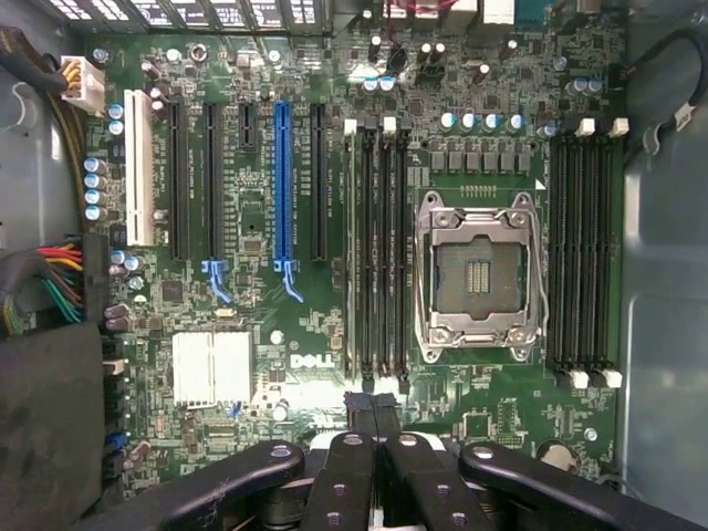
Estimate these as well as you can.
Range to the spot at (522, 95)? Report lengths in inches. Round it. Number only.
10
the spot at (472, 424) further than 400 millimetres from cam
no
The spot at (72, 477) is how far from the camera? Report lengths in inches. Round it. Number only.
8
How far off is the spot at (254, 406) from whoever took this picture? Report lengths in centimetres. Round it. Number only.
27
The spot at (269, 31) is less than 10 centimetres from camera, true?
no
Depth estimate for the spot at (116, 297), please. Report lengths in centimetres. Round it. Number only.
26
